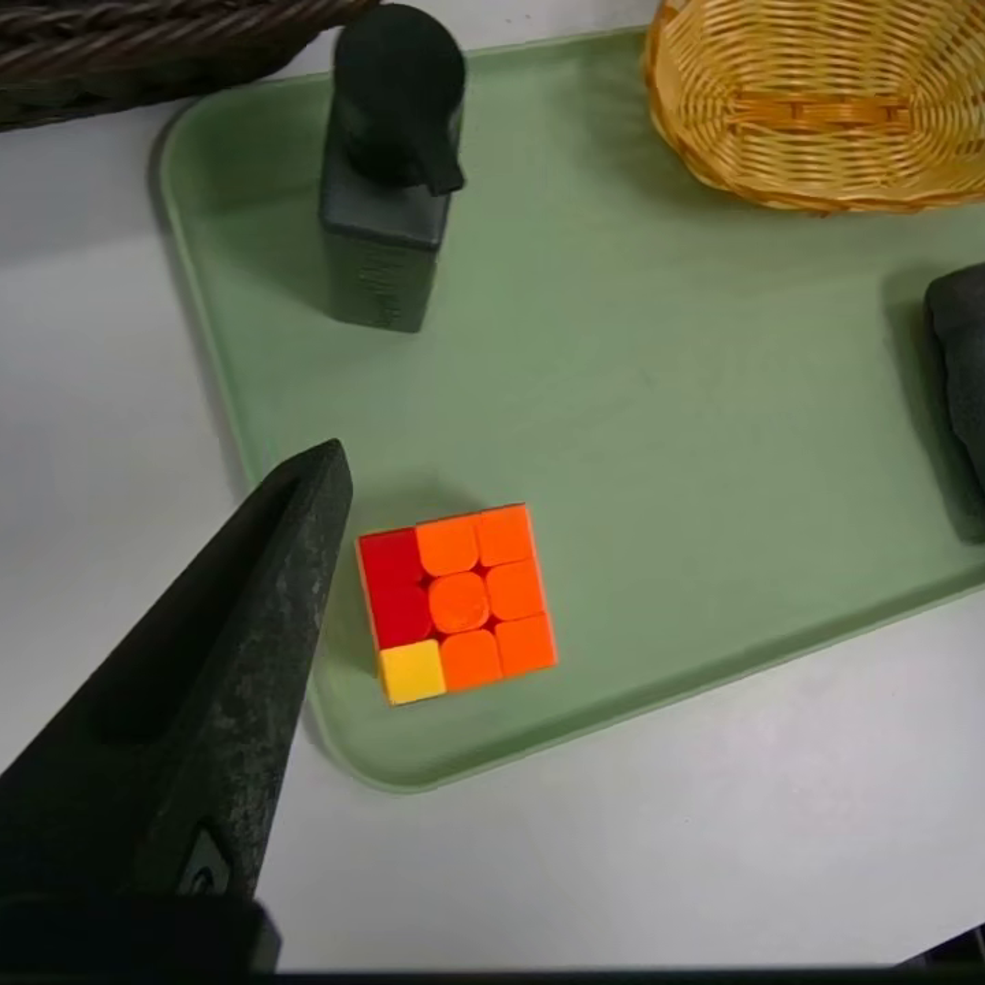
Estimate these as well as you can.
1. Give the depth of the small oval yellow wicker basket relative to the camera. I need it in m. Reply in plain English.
0.376 m or so.
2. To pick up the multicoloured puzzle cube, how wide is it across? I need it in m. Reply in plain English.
Roughly 0.054 m.
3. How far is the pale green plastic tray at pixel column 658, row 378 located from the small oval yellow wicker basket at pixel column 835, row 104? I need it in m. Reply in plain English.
About 0.142 m apart.
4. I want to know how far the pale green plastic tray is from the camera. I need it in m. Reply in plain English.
Somewhere near 0.364 m.
